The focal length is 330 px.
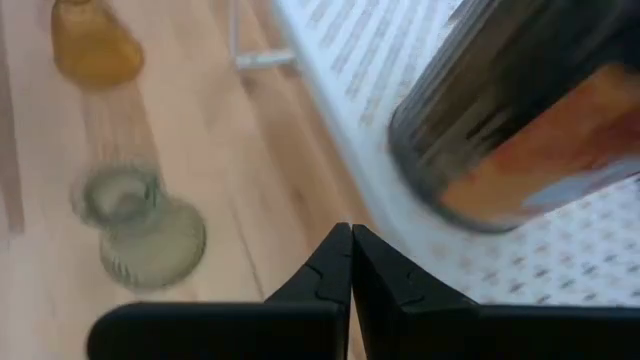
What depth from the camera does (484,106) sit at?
95 mm

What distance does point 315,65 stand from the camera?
0.154 meters

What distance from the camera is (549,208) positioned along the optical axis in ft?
0.357

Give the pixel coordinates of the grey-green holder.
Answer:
(140, 229)

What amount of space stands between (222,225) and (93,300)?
0.303 ft

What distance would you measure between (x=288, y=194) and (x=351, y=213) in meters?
0.056

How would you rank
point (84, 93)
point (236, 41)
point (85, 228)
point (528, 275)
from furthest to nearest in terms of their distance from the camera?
1. point (236, 41)
2. point (84, 93)
3. point (85, 228)
4. point (528, 275)

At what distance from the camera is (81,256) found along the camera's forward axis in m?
0.216

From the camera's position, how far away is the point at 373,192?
0.132 meters

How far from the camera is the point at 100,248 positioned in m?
0.221

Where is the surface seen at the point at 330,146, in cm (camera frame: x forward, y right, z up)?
(30.4, 1.0, 3.3)

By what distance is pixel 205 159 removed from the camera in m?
0.269

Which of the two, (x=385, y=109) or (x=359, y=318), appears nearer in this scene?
(x=359, y=318)

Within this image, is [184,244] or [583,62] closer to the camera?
[583,62]

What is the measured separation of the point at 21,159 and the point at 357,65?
0.250m

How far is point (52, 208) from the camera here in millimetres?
225

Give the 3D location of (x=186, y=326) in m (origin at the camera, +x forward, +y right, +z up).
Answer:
(0.035, -0.015, -0.016)

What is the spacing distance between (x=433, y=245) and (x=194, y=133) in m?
0.224
